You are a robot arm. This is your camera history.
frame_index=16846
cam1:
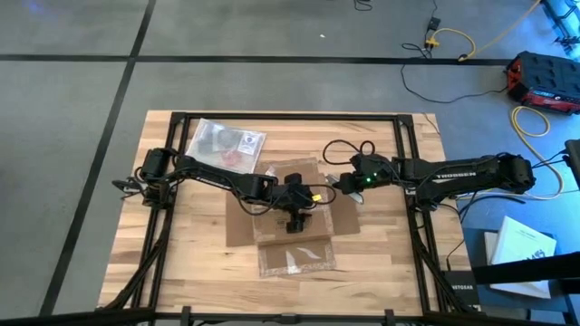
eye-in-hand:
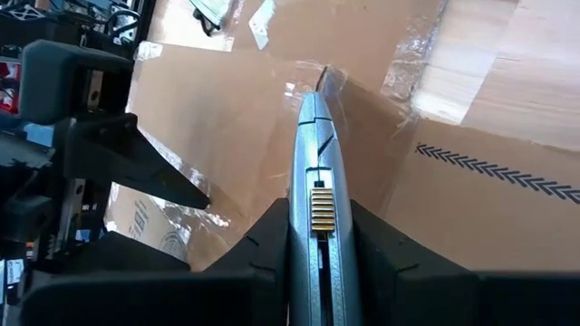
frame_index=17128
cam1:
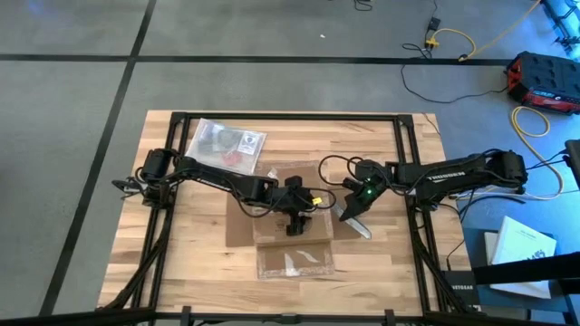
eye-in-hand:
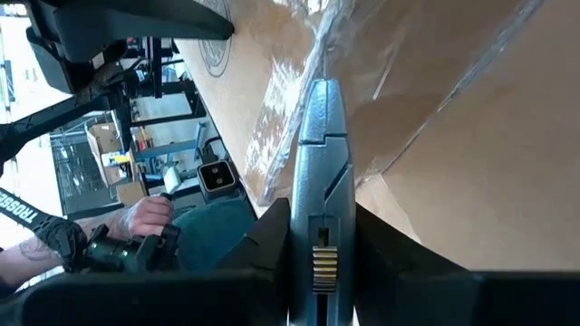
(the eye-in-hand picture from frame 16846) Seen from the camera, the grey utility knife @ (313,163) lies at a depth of 86mm.
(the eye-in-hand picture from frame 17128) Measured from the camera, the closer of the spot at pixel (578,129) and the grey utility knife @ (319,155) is the grey utility knife @ (319,155).
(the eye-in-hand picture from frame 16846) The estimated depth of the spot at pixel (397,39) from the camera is 194mm.
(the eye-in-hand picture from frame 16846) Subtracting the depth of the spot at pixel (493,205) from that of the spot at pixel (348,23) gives 74mm.
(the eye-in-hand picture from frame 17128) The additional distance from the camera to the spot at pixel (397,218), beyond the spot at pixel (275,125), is 53mm.
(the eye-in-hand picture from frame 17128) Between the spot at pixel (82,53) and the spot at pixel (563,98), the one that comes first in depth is the spot at pixel (563,98).
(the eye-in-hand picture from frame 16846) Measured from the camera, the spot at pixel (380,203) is 191mm away.
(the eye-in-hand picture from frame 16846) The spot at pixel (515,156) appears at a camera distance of 144mm.
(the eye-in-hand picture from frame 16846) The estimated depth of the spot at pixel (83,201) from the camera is 199mm.
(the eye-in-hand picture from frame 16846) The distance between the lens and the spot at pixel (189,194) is 185mm.
